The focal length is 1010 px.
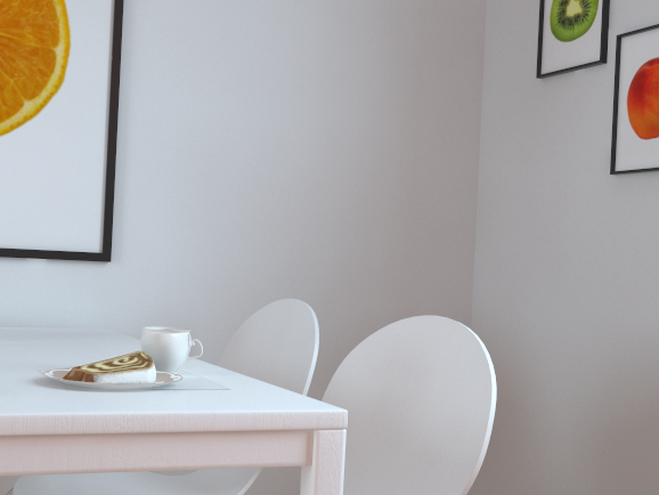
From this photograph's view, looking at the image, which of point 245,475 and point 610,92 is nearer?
point 245,475

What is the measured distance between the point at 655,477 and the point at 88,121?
1.52m

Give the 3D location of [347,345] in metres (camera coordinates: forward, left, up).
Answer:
(2.71, -0.05, -0.26)

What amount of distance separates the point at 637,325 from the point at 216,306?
1005 millimetres

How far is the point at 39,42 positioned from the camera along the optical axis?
234cm

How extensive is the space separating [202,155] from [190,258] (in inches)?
10.2

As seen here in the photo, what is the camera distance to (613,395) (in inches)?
92.8

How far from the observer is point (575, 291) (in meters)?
2.49

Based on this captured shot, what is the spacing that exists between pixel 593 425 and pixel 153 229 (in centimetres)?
115

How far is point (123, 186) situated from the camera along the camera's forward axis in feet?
8.02

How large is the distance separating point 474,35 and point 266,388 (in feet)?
5.68

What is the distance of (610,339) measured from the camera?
238 centimetres

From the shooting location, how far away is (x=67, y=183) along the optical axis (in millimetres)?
2376

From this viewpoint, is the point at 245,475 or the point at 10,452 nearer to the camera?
the point at 10,452

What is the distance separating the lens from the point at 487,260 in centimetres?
283

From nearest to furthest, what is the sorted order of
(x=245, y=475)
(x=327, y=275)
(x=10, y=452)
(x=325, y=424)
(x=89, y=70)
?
(x=10, y=452), (x=325, y=424), (x=245, y=475), (x=89, y=70), (x=327, y=275)

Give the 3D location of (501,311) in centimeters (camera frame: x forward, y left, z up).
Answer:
(276, -46, -17)

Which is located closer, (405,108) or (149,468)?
(149,468)

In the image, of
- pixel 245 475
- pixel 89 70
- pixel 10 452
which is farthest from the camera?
pixel 89 70

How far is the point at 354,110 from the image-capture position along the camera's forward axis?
2719 millimetres

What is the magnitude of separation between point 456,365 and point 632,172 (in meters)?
0.86

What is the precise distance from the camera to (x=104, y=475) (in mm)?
2222

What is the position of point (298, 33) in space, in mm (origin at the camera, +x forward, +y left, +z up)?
(2645, 83, 558)
